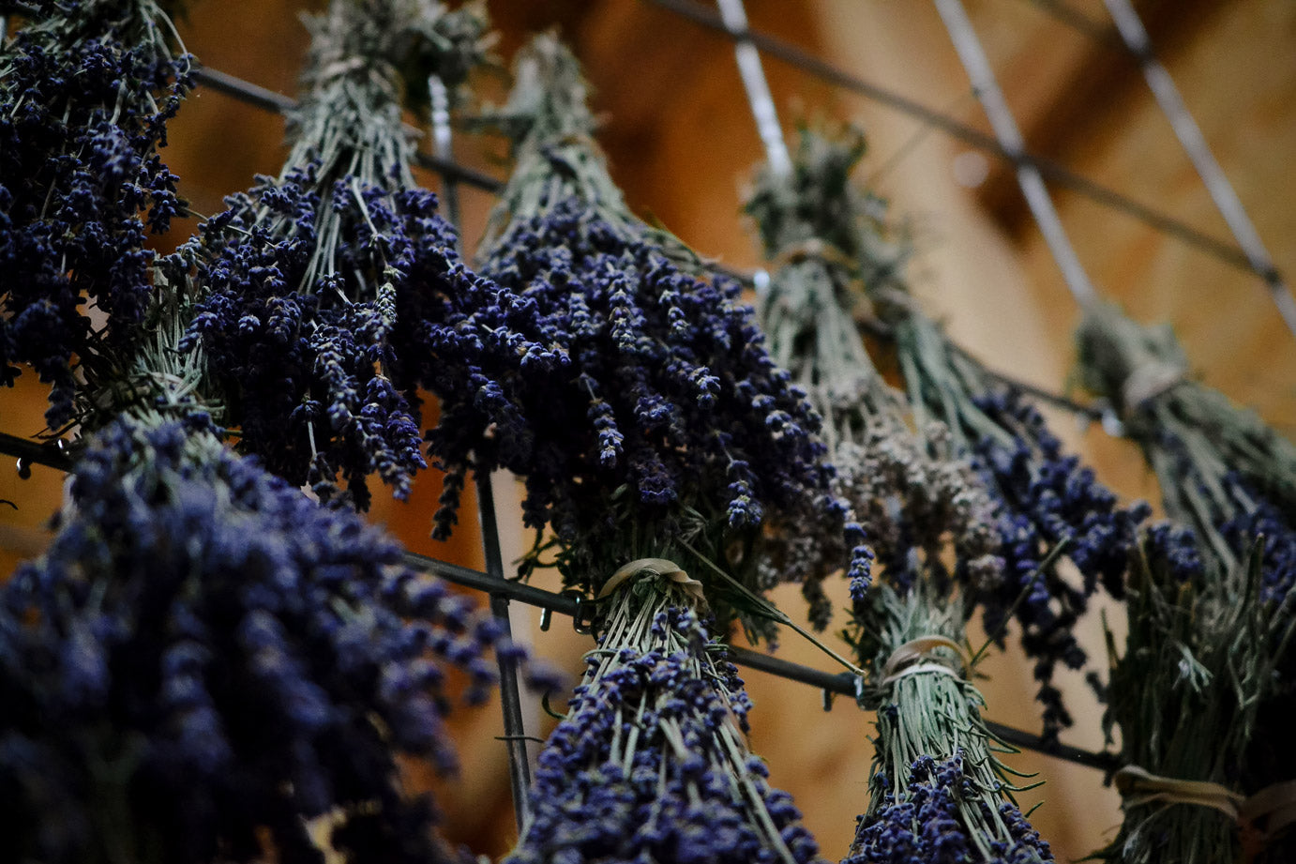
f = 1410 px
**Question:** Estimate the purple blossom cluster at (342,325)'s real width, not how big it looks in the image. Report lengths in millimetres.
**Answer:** Looks like 116 millimetres.

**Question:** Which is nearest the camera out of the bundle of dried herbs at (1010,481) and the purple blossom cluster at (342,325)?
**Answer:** Pretty sure it's the purple blossom cluster.

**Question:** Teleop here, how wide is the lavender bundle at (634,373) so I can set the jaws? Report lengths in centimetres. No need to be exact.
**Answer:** 16 centimetres or so.

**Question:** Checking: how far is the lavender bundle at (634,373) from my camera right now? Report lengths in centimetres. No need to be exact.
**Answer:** 63 centimetres.

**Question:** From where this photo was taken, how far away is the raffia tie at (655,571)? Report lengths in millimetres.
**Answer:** Roughly 610 millimetres.

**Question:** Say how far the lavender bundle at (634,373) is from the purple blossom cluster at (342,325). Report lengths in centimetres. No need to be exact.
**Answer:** Estimated: 13 centimetres.

